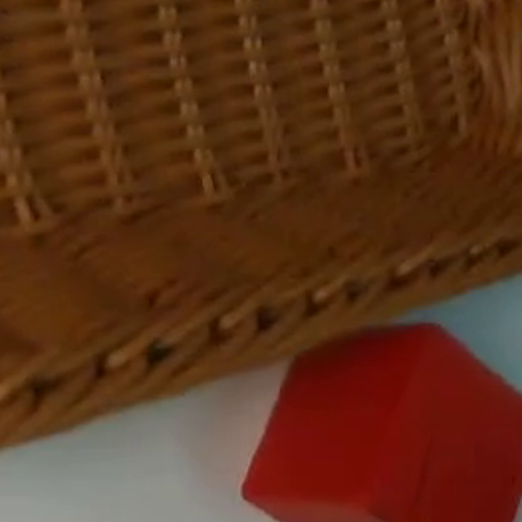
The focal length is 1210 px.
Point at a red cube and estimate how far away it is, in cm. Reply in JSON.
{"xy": [397, 449], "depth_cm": 29.0}
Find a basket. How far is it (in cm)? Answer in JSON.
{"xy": [40, 161], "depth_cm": 28.6}
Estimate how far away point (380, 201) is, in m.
0.32
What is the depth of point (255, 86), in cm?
32.6
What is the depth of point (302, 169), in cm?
33.5
